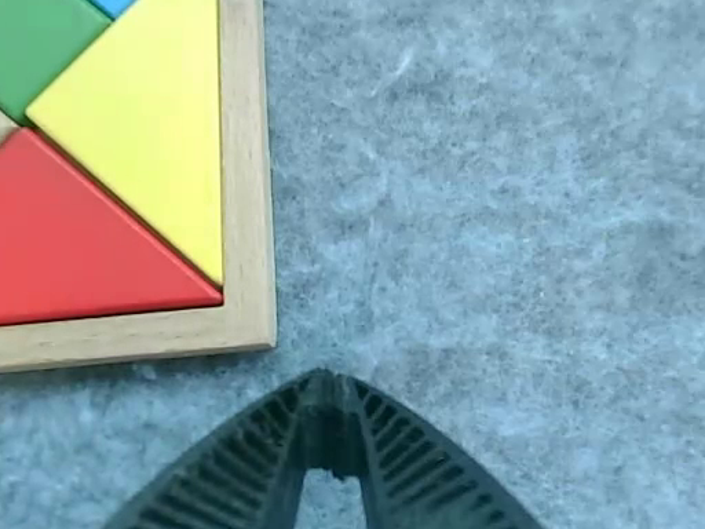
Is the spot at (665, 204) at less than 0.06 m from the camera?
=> no
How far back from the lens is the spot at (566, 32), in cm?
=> 15.5 cm
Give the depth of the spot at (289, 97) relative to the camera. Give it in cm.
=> 15.8 cm
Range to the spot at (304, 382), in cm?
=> 12.2 cm
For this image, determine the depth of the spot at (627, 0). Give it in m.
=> 0.156 m
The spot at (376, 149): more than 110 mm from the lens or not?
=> yes
